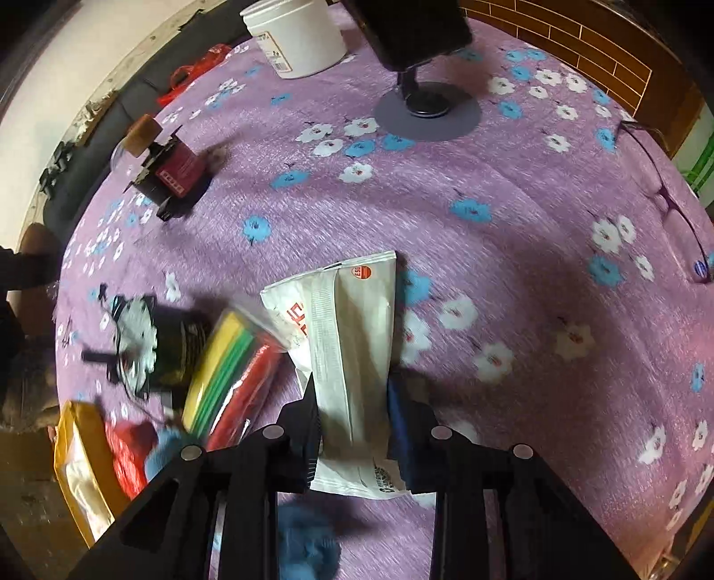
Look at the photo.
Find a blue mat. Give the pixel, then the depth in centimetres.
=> I'd need a view that shows the blue mat, and this one doesn't.
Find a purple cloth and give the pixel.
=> (x=513, y=188)
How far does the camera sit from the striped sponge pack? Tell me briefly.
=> 13.3 centimetres or so.
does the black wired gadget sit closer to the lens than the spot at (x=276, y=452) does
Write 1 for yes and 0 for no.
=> 0
